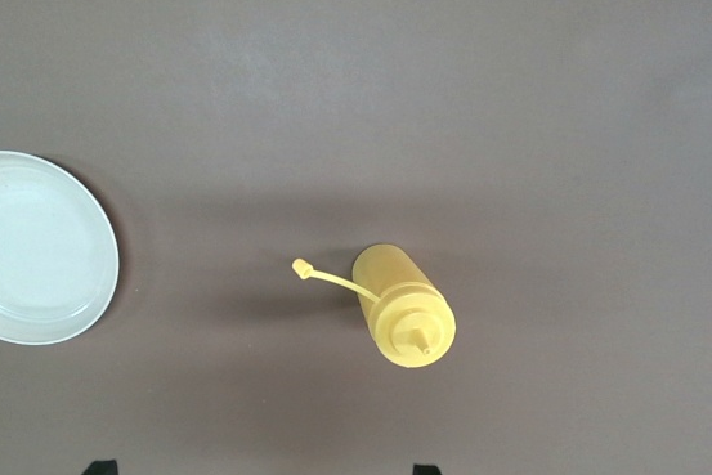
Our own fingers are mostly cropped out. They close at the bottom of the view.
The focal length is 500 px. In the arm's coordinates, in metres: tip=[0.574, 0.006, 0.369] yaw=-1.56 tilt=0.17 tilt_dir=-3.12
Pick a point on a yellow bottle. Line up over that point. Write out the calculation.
Yellow bottle: at (410, 319)
Going straight down, the gripper lands at: (287, 248)
Error right in the image ≈ 0.092 m
Error up in the image ≈ -0.020 m
Image right, in the arm's axes = (cos(yaw), sin(yaw)) = (cos(-1.56), sin(-1.56)) = (0.011, -1.000)
Image up, in the arm's axes = (-sin(yaw), cos(yaw)) = (1.000, 0.011)
Move = error right × image right + error up × image up = 0.092 × (0.011, -1.000) + (-0.020) × (1.000, 0.011) = (-0.019, -0.092) m
Target = tip + move = (0.574, 0.006) + (-0.019, -0.092) = (0.555, -0.086) m
Distance to move = √((-0.019)² + (-0.092)²) = 0.094 m
Lined up before the move (within 0.02 m)? 0.094 ≥ 0.02, so no
